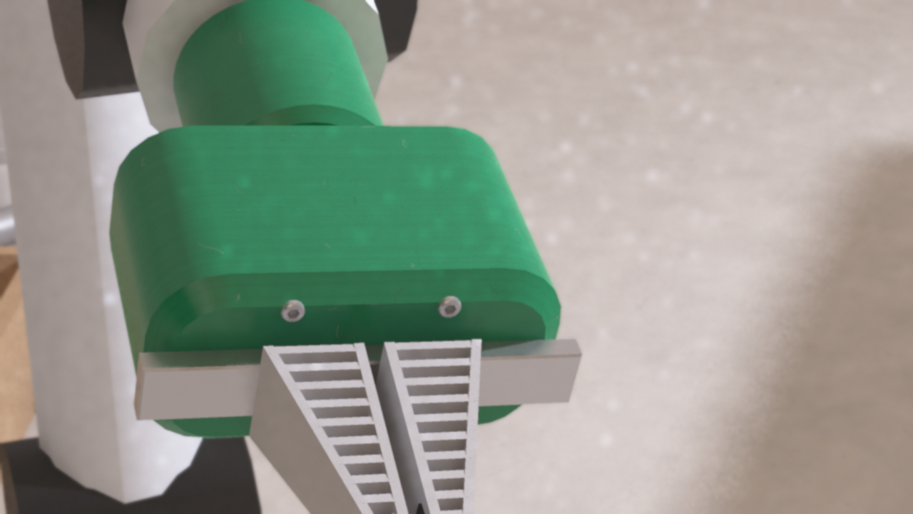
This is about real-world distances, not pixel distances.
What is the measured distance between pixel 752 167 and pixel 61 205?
3.085 feet

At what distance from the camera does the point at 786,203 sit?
61.02 inches

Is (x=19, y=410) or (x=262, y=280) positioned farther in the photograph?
(x=19, y=410)

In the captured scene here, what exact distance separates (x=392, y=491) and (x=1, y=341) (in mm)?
807

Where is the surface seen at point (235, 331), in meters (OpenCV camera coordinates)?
(-0.046, 0.015, 0.434)

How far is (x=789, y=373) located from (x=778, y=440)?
0.091 meters

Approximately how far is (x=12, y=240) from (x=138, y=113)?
772mm

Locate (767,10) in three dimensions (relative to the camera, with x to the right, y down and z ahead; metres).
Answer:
(0.301, -0.238, 2.025)

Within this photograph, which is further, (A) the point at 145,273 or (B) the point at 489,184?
(B) the point at 489,184

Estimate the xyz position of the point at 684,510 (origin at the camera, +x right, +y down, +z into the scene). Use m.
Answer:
(0.123, 0.137, 1.133)

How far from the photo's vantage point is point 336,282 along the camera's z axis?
437 mm

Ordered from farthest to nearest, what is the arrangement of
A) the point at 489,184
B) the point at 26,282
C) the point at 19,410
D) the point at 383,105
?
1. the point at 383,105
2. the point at 19,410
3. the point at 26,282
4. the point at 489,184

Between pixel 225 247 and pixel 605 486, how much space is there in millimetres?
746

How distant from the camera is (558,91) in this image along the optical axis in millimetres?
1809

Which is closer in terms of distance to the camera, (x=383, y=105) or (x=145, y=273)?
(x=145, y=273)

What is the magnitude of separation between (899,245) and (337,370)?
3.591 ft

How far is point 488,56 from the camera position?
1.905 meters

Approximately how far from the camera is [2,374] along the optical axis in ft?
3.878

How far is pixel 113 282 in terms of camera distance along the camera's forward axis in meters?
0.772

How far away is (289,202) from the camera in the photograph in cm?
45.3

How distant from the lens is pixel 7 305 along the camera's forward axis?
1.222 meters

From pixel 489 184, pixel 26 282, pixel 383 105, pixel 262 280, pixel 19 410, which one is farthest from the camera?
pixel 383 105

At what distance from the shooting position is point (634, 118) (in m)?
1.738
